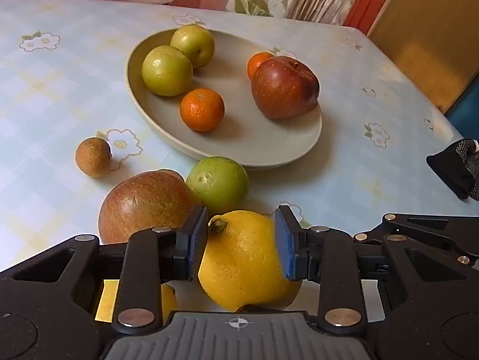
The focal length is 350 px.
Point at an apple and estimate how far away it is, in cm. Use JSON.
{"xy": [283, 87], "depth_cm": 31.1}
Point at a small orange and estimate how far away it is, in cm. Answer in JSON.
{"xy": [203, 108], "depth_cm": 28.7}
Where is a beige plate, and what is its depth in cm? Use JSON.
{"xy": [258, 142], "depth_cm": 32.0}
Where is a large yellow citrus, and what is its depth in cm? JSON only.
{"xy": [239, 272], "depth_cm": 14.9}
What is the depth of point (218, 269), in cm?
15.1
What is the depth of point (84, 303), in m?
0.070
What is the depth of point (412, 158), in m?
0.403
